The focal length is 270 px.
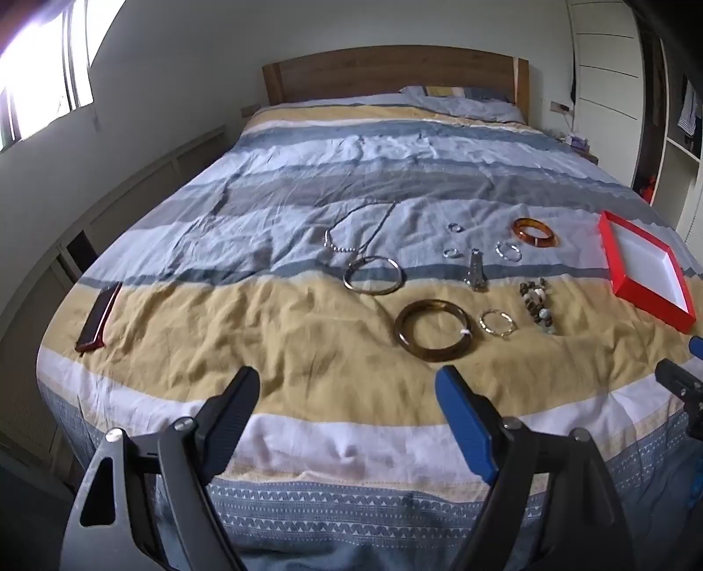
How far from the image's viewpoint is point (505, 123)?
116.3cm

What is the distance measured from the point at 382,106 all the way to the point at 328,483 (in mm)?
1645

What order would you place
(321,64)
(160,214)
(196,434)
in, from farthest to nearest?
(321,64) > (160,214) > (196,434)

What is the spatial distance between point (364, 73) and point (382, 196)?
5.035 ft

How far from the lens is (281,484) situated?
157mm

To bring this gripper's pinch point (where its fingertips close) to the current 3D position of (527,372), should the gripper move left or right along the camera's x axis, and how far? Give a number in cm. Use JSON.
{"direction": "right", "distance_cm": 15.5}

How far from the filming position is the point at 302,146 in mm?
1006

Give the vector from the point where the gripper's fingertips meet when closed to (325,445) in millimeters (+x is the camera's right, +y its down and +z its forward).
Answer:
(-17, 80, 54)

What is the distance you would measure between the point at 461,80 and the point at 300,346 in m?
1.96

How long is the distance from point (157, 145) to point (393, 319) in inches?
66.40

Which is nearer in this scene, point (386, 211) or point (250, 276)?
point (250, 276)

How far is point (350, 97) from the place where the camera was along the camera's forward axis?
1.46 metres

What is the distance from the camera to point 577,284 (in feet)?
0.83

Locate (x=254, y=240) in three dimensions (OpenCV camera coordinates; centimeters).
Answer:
(-15.6, -9.3, 42.8)

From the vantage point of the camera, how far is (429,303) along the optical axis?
272 millimetres

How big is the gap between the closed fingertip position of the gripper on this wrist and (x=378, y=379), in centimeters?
9.6

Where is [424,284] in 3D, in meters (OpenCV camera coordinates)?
(0.088, -0.013, 0.302)

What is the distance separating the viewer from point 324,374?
0.23 meters

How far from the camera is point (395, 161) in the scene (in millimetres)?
682

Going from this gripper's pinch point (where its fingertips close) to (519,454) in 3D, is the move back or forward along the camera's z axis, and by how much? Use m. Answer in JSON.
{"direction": "back", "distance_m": 0.076}

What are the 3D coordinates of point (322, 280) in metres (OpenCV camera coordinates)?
(-0.030, -0.018, 0.323)

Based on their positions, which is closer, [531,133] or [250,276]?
[250,276]

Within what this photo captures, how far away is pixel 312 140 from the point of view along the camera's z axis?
1087 mm

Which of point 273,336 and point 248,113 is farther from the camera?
point 248,113

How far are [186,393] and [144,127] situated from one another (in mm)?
1595

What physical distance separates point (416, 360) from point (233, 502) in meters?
0.19

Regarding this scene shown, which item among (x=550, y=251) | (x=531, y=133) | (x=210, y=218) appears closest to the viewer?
(x=550, y=251)
